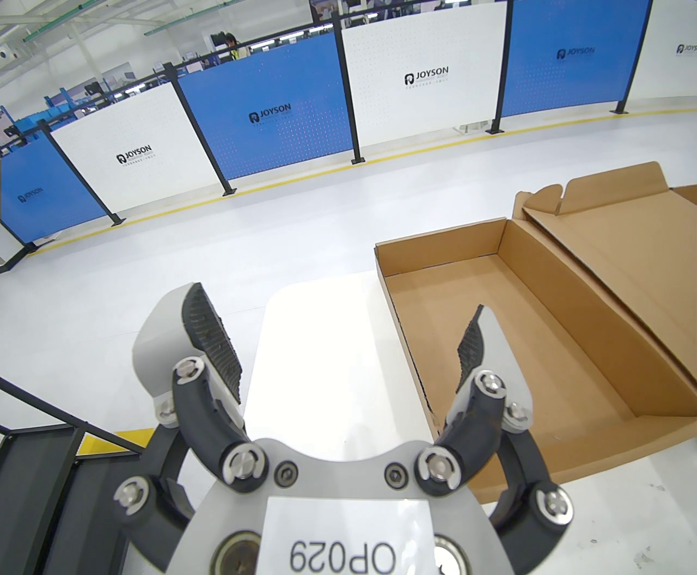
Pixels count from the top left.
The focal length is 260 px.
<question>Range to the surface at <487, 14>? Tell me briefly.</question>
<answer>Somewhere near 6.0 feet.</answer>
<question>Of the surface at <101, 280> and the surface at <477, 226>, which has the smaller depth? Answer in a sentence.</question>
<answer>The closer one is the surface at <477, 226>.</answer>
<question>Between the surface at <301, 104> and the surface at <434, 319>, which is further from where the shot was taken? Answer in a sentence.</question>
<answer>The surface at <301, 104> is the more distant one.</answer>
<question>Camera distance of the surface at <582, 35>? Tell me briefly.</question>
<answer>Estimated at 6.2 feet.</answer>
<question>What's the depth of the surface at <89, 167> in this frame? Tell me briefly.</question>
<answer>Approximately 7.6 feet.</answer>
